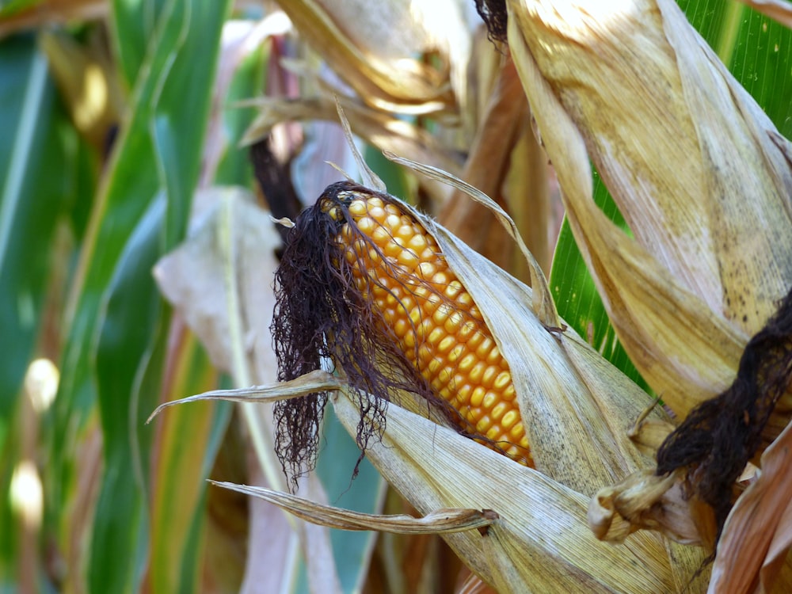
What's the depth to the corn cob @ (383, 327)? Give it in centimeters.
About 40.7 cm
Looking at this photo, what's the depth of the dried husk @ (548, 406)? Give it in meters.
About 0.391 m
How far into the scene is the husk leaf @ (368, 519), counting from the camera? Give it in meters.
About 0.382 m
